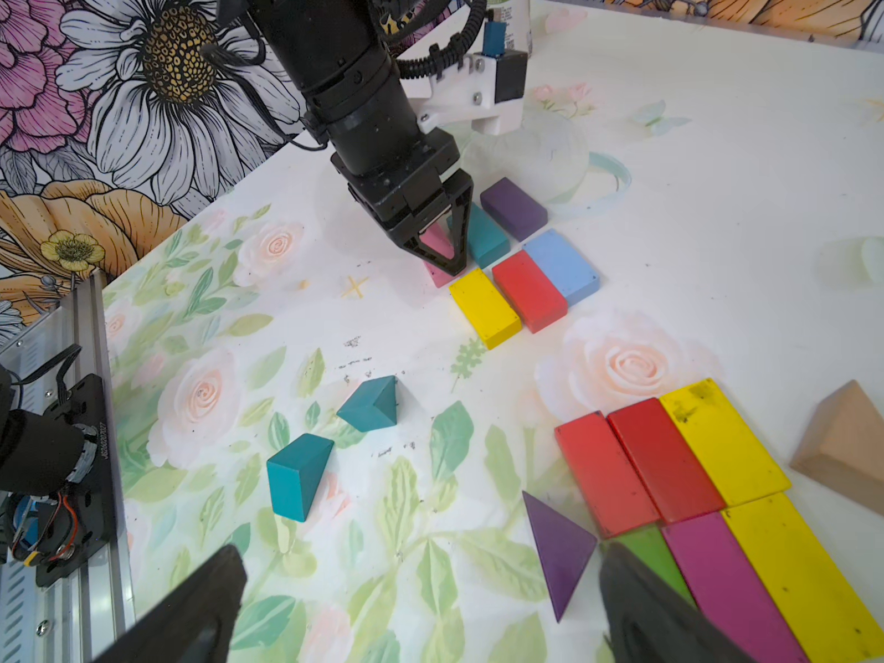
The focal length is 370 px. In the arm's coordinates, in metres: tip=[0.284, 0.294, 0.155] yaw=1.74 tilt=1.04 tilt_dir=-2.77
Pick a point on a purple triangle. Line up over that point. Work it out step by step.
Purple triangle: pixel (561, 546)
Where the gripper would land: (504, 577)
Error right in the picture ≈ 0.033 m
Error up in the picture ≈ 0.012 m
Picture right, in the arm's axes = (cos(yaw), sin(yaw)) = (cos(1.74), sin(1.74)) = (-0.168, 0.986)
Picture up, in the arm's axes = (-sin(yaw), cos(yaw)) = (-0.986, -0.168)
Move = error right × picture right + error up × picture up = 0.033 × (-0.168, 0.986) + 0.012 × (-0.986, -0.168) = (-0.017, 0.031) m
New position = tip + move = (0.284, 0.294) + (-0.017, 0.031) = (0.267, 0.325) m
Length of the move = √((-0.017)² + 0.031²) = 0.035 m
Lined up before the move (within 0.02 m)? 0.035 ≥ 0.02, so no
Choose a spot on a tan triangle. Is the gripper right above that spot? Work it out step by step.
Tan triangle: pixel (860, 461)
Where the gripper would land: (504, 577)
Error right in the picture ≈ 0.165 m
Error up in the picture ≈ 0.042 m
Picture right, in the arm's axes = (cos(yaw), sin(yaw)) = (cos(1.74), sin(1.74)) = (-0.168, 0.986)
Picture up, in the arm's axes = (-sin(yaw), cos(yaw)) = (-0.986, -0.168)
Move = error right × picture right + error up × picture up = 0.165 × (-0.168, 0.986) + 0.042 × (-0.986, -0.168) = (-0.069, 0.156) m
New position = tip + move = (0.284, 0.294) + (-0.069, 0.156) = (0.215, 0.450) m
Length of the move = √((-0.069)² + 0.156²) = 0.171 m
Lined up (within 0.02 m)? 0.171 ≥ 0.02, so no
